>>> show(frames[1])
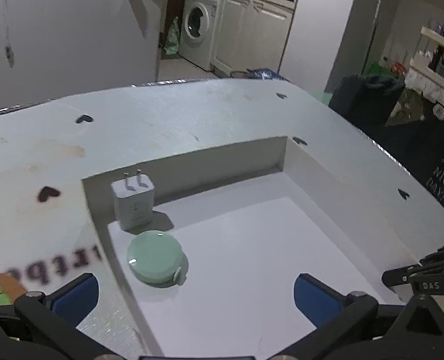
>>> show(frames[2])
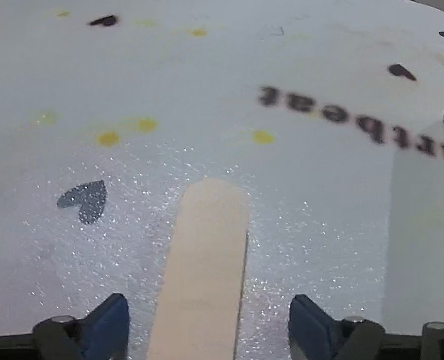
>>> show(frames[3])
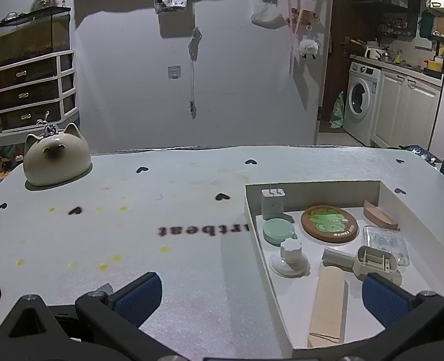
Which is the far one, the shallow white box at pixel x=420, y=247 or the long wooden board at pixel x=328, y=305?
the shallow white box
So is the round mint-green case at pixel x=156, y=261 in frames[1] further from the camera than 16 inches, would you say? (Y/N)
N
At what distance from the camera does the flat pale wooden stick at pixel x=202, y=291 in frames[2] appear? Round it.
6 inches
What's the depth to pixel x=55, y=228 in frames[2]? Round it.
7 inches
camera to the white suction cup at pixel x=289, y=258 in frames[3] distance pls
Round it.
15 inches
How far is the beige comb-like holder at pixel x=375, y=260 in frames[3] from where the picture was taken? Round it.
15 inches
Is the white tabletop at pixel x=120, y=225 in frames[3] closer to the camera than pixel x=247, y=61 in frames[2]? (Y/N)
N
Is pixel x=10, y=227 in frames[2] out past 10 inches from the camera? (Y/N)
N
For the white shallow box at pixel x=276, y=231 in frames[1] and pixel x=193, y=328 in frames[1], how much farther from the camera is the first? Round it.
4 inches
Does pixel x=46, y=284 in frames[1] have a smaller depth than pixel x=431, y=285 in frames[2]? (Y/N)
N
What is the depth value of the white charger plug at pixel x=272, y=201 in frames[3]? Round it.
19 inches
